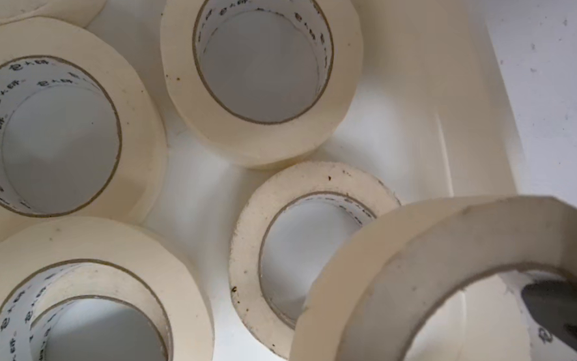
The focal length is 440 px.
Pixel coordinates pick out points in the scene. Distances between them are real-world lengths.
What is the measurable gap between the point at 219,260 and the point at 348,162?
103 millimetres

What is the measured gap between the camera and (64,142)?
0.275 m

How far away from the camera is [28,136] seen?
0.273 metres

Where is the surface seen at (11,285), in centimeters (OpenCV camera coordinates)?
(-12.4, 4.4, 19.3)

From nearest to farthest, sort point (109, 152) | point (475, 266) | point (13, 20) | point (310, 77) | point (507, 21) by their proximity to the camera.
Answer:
point (475, 266)
point (13, 20)
point (109, 152)
point (310, 77)
point (507, 21)

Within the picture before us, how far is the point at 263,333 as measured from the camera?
0.806 feet

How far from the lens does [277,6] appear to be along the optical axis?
0.294 metres

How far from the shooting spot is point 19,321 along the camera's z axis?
8.24 inches

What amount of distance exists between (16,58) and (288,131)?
14.7cm

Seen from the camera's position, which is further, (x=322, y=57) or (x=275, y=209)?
(x=322, y=57)

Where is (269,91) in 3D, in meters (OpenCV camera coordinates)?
(-0.011, -0.052, 0.295)

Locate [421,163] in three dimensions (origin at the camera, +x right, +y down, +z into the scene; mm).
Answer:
(90, -9, 298)

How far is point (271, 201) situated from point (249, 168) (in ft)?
0.117

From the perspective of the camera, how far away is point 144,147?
24.5 cm

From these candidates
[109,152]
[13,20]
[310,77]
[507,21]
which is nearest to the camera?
[13,20]

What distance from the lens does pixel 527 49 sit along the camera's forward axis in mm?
321

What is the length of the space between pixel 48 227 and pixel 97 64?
0.091 meters

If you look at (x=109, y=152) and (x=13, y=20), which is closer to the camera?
(x=13, y=20)

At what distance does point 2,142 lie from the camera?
0.271 m

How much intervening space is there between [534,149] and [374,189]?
5.29 inches

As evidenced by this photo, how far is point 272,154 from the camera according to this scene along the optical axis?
255 mm

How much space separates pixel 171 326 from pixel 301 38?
0.191m
